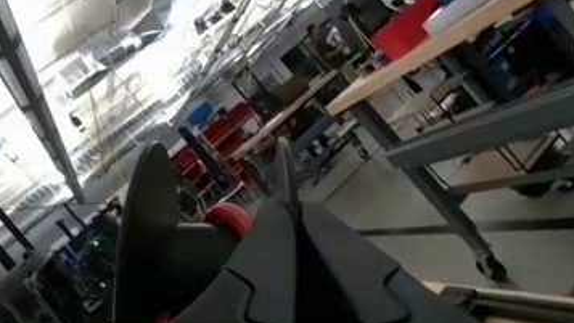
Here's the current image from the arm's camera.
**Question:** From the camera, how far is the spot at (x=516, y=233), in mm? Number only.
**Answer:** 2429

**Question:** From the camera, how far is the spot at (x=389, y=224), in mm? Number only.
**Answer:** 3660

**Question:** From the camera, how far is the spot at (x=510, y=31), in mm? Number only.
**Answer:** 3102

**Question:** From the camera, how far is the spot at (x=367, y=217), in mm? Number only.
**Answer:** 4119

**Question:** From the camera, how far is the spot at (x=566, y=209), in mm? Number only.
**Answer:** 2307

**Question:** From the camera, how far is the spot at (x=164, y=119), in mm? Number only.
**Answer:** 5442

